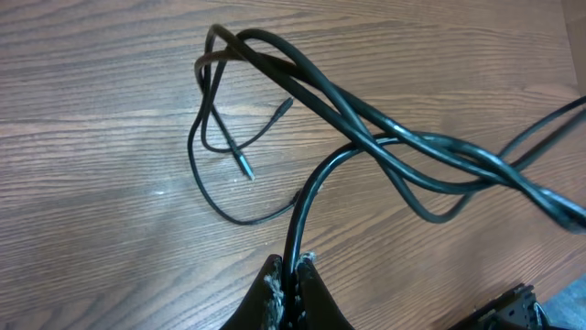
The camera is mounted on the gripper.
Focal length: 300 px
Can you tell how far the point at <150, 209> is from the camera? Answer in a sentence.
From the lens, the point at <150, 209> is about 29.2 cm away.
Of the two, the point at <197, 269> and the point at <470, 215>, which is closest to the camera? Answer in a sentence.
Of the point at <197, 269> and the point at <470, 215>, the shallower in depth is the point at <197, 269>.
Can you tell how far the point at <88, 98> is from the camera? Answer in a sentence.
Relative to the camera, the point at <88, 98> sits at a depth of 27.7 cm.
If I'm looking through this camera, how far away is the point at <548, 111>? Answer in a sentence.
The z-distance from the camera to the point at <548, 111> is 66.3 cm.
